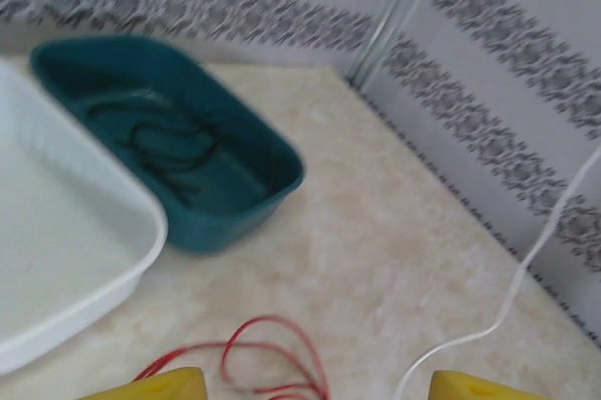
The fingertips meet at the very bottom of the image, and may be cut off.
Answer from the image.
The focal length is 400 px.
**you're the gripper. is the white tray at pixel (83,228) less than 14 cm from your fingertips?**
no

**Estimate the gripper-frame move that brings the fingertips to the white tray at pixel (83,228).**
19.1 cm left, then 5.7 cm down, then 22.3 cm forward

